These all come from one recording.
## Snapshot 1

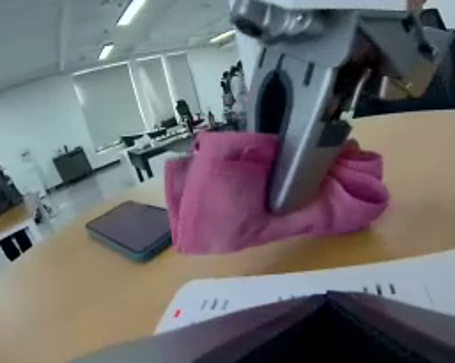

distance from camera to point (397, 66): 12.8 centimetres
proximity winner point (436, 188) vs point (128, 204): point (436, 188)
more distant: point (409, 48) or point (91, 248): point (91, 248)
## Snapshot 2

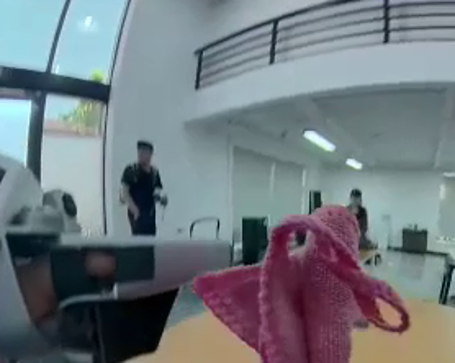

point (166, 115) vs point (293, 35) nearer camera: point (293, 35)
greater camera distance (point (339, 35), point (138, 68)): point (138, 68)
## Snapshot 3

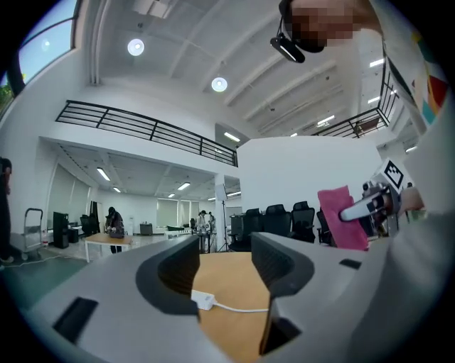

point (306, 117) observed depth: 508.9 centimetres
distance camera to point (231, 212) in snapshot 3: 438.0 centimetres
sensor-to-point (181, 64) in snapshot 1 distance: 631.1 centimetres
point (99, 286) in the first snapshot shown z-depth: 26.6 centimetres
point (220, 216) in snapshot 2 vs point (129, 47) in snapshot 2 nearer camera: point (129, 47) in snapshot 2
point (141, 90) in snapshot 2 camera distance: 381.8 centimetres
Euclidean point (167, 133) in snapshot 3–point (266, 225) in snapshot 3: 340.5 centimetres
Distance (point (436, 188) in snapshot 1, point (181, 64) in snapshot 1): 682.9 centimetres
